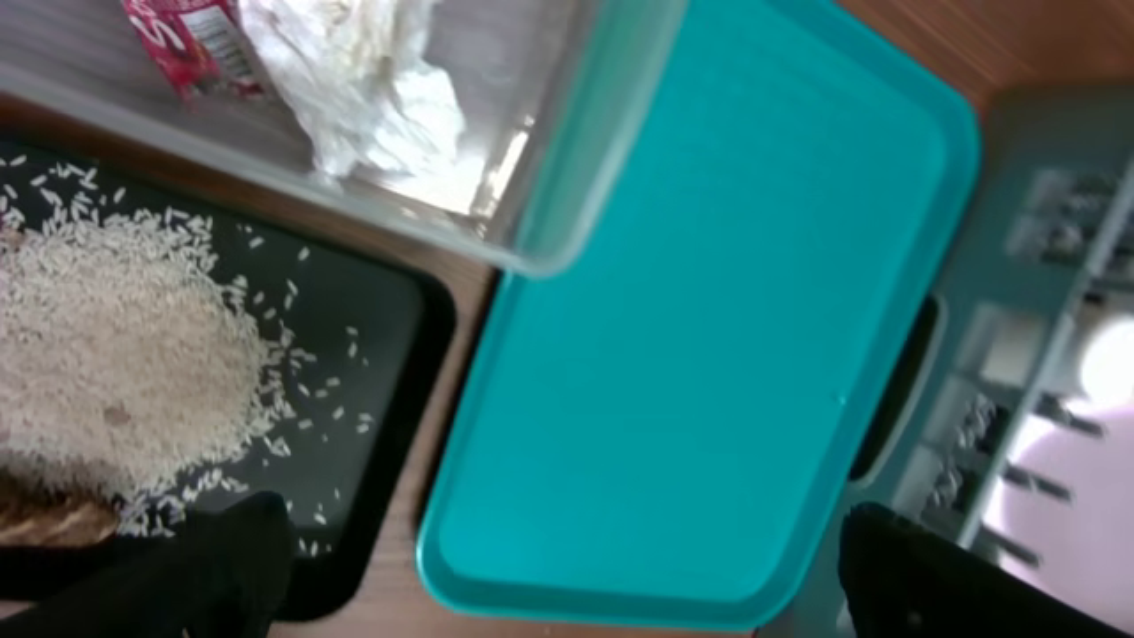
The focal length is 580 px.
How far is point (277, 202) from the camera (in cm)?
26.9
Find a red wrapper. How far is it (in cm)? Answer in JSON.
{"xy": [206, 61], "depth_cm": 21.0}
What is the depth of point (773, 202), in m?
0.370
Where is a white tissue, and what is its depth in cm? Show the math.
Pixel: (341, 46)
Opposite edges: (276, 90), (448, 79)
Apparent size = √((448 − 276)² + (90 − 79)²) = 172 px
True size ≈ 6.7 cm
Distance = focal length × true size / apparent size = 580 × 6.7 / 172 = 22.6 cm
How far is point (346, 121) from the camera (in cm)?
22.2
